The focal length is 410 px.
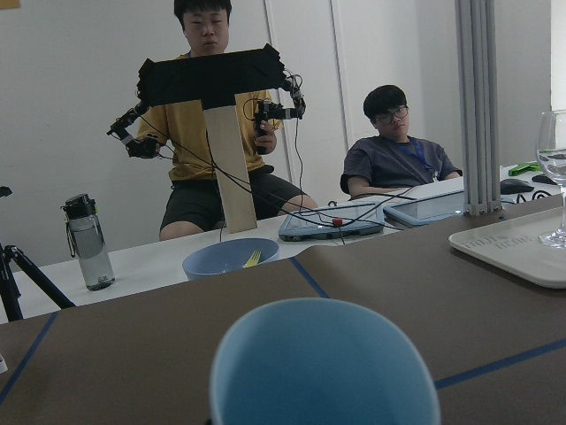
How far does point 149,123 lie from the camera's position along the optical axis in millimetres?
1812

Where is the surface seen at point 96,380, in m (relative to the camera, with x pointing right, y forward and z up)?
(-0.211, 0.464, -0.187)

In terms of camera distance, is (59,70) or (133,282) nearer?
(133,282)

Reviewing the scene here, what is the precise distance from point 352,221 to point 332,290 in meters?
0.550

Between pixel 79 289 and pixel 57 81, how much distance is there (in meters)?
1.637

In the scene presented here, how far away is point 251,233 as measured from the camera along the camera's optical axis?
128.1 centimetres

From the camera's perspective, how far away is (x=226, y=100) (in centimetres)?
123.5

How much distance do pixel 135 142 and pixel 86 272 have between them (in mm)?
585

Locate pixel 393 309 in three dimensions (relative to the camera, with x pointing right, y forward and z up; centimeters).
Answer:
(13.7, 51.4, -11.8)

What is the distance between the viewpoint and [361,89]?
2.691 meters

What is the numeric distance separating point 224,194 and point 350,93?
1685mm

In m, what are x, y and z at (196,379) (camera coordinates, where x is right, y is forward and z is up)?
(-0.092, 0.438, -0.175)

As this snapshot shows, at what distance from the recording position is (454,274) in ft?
1.909

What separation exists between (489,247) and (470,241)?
37 mm

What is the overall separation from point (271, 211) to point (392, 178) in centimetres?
62.2

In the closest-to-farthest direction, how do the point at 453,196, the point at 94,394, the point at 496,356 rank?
the point at 496,356 → the point at 94,394 → the point at 453,196

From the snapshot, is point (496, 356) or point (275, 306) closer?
point (275, 306)

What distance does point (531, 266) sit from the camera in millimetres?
561

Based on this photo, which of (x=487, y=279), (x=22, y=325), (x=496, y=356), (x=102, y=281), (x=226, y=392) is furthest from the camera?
(x=102, y=281)

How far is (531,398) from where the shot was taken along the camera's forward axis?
0.342m

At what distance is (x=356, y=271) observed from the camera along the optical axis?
642 mm

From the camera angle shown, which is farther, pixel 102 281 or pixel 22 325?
pixel 102 281

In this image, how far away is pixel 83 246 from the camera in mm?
979
